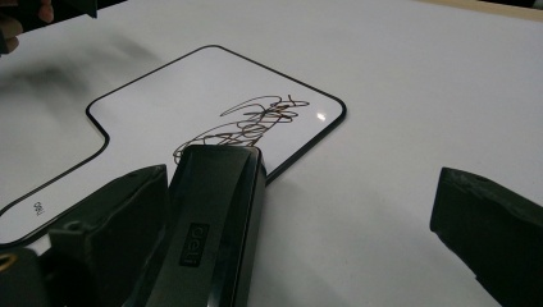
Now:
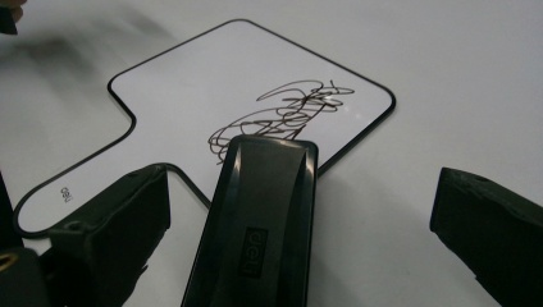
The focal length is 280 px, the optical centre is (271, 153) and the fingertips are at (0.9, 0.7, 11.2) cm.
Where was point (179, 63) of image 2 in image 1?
[154, 86]
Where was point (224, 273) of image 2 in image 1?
[167, 263]
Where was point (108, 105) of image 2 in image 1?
[85, 126]
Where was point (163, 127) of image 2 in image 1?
[133, 143]
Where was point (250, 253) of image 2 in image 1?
[191, 246]
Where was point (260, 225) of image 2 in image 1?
[202, 221]
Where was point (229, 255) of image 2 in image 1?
[173, 248]
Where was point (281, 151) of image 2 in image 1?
[227, 156]
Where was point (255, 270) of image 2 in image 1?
[195, 260]
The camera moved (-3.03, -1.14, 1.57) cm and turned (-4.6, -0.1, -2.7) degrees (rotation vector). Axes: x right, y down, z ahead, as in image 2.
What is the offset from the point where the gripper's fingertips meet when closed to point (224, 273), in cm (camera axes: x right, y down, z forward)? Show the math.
Same point in image 1: (167, 263)
Lens distortion: small
With the camera's turn undone = (167, 263) rotated by (4.6, 0.1, 2.7) degrees = (166, 233)
Shift in x = 166 - 224 = -58 px
Pixels from centre = 166 - 271 = -105 px
Depth = (focal length × move right - pixels from centre × move ahead) / shift = (280 × (-3.03) - (-105) × 1.57) / (-58) = (-848.4 - (-164.85)) / (-58) = -683.55 / (-58) = 11.8 cm
Right of the camera = (x - centre x) × depth / focal length = (224 - 271) × 11.8 / 280 = -2.0 cm
Down from the camera = (y - centre y) × depth / focal length = (273 - 153) × 11.8 / 280 = 5.1 cm
Offset = (right, down, depth) - fingertips = (-2.0, 5.1, 11.8) - (0.9, 0.7, 11.2) = (-2.9, 4.4, 0.6) cm
Between the fingers? no
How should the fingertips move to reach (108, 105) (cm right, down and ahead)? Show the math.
Same point in image 1: (85, 126)
Lens distortion: small
With the camera's turn undone = (85, 126) rotated by (4.6, 0.1, 2.7) degrees = (85, 94)
Shift in x = 85 - 108 = -23 px
Pixels from centre = 85 - 271 = -186 px
Depth = (focal length × move right - pixels from centre × move ahead) / shift = (280 × (-3.03) - (-186) × 1.57) / (-23) = (-848.4 - (-292.02)) / (-23) = -556.38 / (-23) = 24.2 cm
Right of the camera = (x - centre x) × depth / focal length = (108 - 271) × 24.2 / 280 = -14.1 cm
Down from the camera = (y - centre y) × depth / focal length = (105 - 153) × 24.2 / 280 = -4.1 cm
Offset = (right, down, depth) - fingertips = (-14.1, -4.1, 24.2) - (0.9, 0.7, 11.2) = (-15.0, -4.8, 13.0) cm
Between the fingers? no
